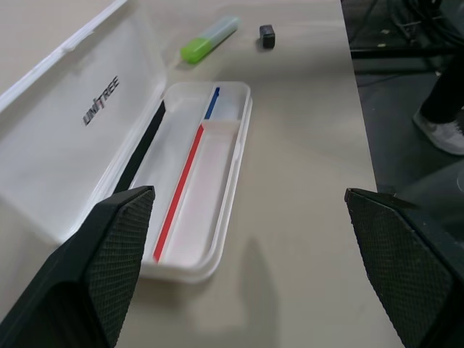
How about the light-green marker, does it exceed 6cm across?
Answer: Nope
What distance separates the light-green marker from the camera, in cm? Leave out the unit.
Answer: 34.0
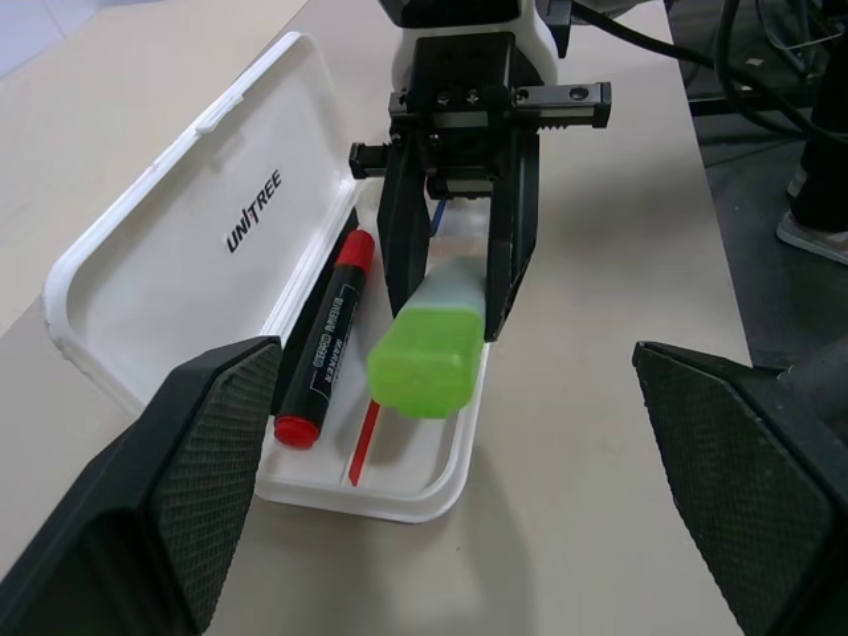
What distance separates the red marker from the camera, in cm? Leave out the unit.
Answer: 21.0
